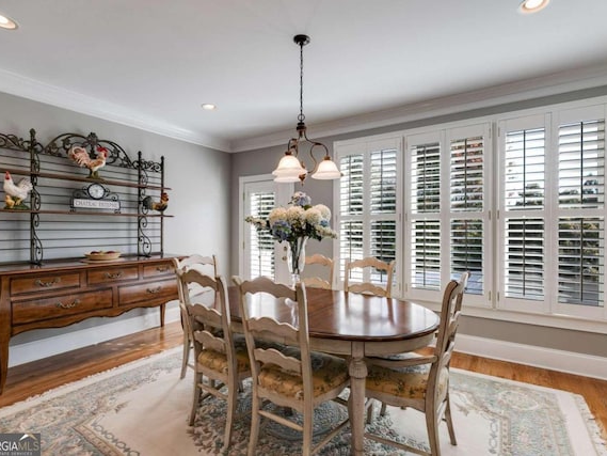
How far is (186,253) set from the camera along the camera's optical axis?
482cm

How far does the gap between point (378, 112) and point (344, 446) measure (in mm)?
3410

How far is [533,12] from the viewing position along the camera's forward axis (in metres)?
2.11

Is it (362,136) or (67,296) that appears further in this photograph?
(362,136)

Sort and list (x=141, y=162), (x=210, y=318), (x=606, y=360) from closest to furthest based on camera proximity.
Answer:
(x=210, y=318)
(x=606, y=360)
(x=141, y=162)

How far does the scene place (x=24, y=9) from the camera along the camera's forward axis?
2.19 m

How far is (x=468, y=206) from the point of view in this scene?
3.43 meters

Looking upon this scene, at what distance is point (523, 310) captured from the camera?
3159 mm

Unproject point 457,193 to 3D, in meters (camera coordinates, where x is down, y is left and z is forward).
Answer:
(-0.36, -1.62, 3.50)

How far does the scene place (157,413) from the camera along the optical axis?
2385 mm

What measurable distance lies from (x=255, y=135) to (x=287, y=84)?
6.10 ft

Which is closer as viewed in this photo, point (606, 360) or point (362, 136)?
point (606, 360)

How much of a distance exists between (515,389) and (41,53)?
15.3 ft

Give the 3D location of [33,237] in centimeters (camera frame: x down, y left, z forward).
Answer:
(9, 256, 329)

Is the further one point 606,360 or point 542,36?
point 606,360

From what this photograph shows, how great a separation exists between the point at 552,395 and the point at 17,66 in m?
5.18

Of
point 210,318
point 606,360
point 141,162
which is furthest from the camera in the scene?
point 141,162

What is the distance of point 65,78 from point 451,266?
421 cm

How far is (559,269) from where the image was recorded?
2.97m

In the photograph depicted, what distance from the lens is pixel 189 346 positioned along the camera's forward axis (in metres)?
2.87

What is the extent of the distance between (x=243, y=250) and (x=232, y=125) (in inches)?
75.5

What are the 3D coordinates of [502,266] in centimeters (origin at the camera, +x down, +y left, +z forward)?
(38, -197, 326)

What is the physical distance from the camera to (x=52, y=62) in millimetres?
2900
